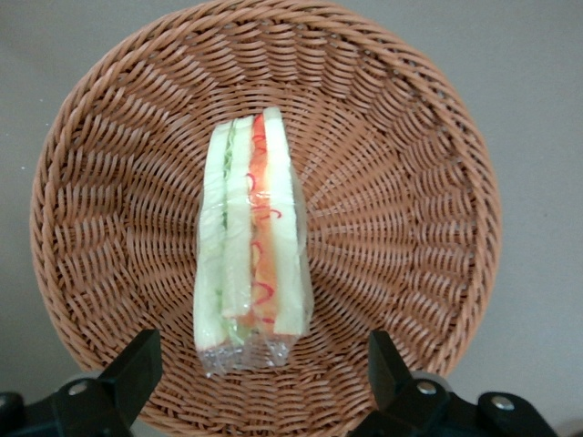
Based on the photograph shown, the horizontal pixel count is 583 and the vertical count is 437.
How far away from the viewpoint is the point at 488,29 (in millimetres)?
255

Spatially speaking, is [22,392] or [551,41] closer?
[551,41]

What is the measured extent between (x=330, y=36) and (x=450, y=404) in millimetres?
195

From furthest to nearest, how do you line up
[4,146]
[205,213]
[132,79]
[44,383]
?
[44,383] > [4,146] > [132,79] > [205,213]

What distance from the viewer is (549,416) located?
0.982 feet

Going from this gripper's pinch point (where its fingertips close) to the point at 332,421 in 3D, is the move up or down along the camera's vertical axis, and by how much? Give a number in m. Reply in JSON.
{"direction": "down", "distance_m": 0.085}

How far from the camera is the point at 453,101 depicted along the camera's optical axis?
0.206 meters

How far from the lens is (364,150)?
0.250 m

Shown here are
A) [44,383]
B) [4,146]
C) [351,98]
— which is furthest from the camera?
[44,383]

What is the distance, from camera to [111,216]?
0.256m

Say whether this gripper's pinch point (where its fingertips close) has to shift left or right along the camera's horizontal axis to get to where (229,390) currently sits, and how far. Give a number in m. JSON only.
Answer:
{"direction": "left", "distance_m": 0.036}

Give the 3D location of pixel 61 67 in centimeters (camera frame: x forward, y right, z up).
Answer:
(25.6, -17.0, 11.4)

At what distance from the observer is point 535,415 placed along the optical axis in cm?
9.2

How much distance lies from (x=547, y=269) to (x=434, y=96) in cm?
18.2

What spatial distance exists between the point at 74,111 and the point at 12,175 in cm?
10.8

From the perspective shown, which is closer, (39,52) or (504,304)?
(39,52)

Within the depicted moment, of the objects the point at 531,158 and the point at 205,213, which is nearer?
the point at 205,213

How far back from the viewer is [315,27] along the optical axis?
205 millimetres

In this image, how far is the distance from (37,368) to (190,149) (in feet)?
0.734

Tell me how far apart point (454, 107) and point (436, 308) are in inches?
5.13

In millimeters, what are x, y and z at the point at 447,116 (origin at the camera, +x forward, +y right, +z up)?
(204, 89, 62)

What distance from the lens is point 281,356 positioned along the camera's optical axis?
0.516 ft

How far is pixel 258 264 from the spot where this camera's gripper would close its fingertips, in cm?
3.4

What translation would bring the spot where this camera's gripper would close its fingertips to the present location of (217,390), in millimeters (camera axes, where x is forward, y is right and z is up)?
(99, -45, -72)

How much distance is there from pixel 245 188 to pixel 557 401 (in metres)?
0.320

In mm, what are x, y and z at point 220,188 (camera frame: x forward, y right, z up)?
(188, -39, 18)

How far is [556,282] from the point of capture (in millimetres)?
283
